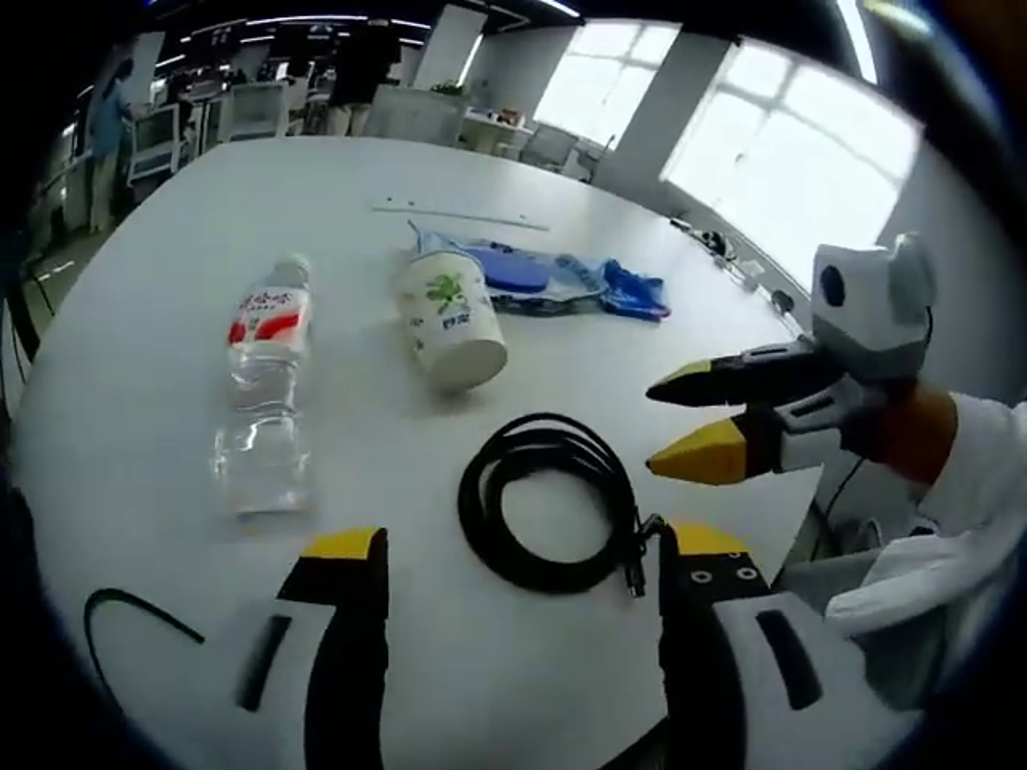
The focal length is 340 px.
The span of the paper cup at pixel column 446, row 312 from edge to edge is 54 millimeters.
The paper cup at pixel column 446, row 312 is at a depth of 195 millimeters.
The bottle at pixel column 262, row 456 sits 122 millimeters from the camera.
